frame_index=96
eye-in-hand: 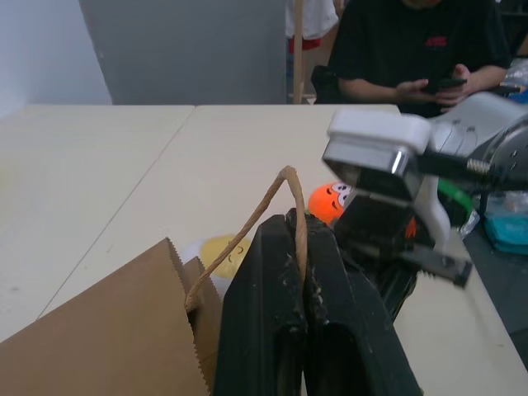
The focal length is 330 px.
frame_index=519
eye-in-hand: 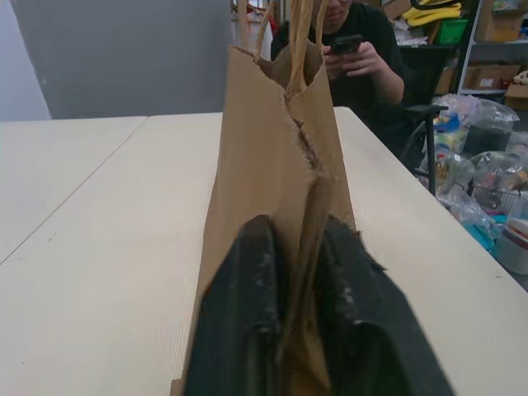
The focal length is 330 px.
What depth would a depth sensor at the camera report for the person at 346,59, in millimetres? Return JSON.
{"answer_mm": 851}
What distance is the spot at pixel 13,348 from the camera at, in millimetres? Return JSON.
{"answer_mm": 195}
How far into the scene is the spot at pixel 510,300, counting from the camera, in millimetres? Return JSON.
{"answer_mm": 214}
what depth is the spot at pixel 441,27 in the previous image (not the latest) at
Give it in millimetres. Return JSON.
{"answer_mm": 925}
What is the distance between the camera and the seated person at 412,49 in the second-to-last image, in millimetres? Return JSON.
{"answer_mm": 955}
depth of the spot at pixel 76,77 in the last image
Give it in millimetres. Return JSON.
{"answer_mm": 860}
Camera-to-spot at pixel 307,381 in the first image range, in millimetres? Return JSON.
{"answer_mm": 63}
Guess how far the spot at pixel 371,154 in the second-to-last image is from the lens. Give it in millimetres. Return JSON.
{"answer_mm": 131}
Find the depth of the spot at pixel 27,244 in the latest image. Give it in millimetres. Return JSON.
{"answer_mm": 285}
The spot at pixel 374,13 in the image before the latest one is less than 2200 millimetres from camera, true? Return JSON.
{"answer": true}
